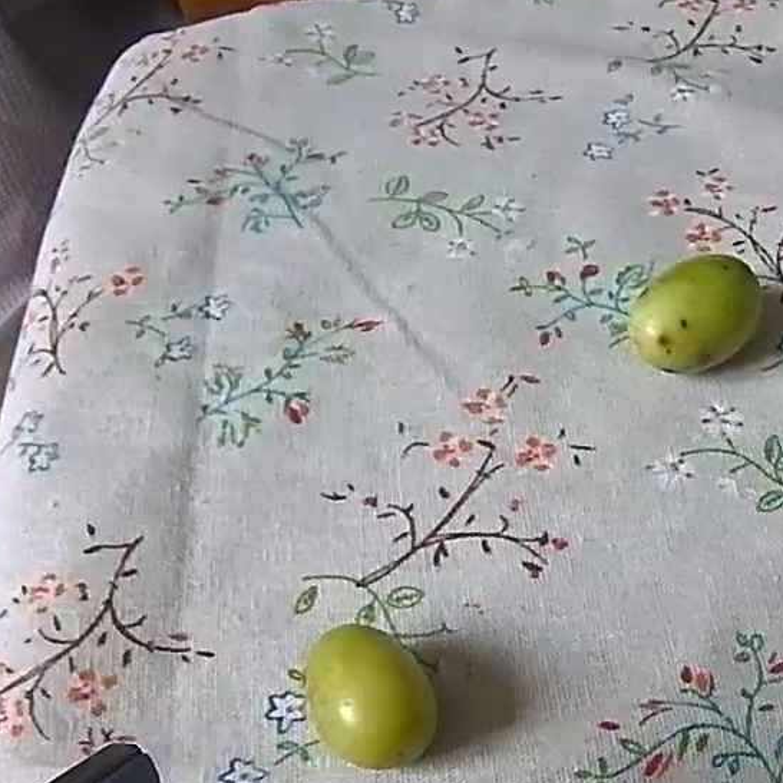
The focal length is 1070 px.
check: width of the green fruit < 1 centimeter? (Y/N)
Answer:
N.
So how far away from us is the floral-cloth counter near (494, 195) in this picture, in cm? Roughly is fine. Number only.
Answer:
31
